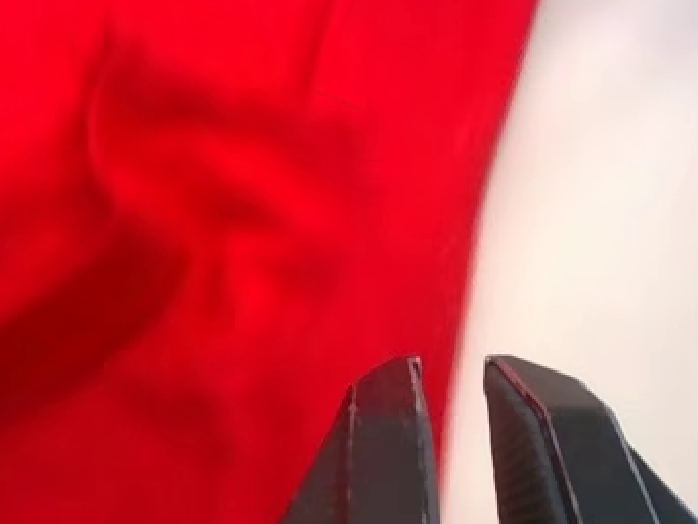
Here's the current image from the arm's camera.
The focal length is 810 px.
Q1. Depth-wise, which is further back, point [385, 377] or point [238, 60]?
A1. point [238, 60]

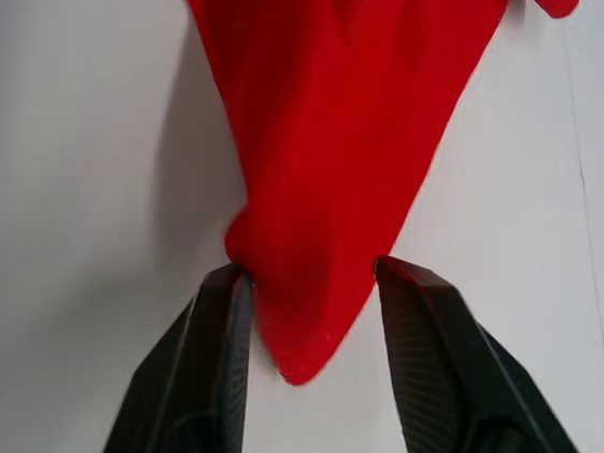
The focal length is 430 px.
Q2. Depth-wise, which is further back, point [412, 77] or point [128, 197]?
A2. point [412, 77]

